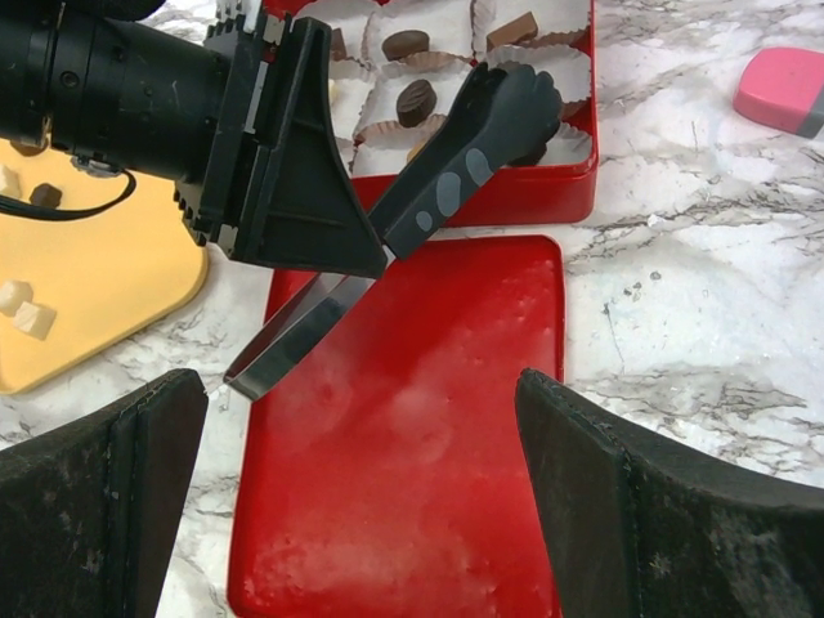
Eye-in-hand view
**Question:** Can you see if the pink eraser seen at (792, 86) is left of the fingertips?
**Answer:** No

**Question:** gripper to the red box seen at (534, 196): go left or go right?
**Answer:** Right

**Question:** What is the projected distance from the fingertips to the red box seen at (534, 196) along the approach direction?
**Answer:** 18.8 centimeters

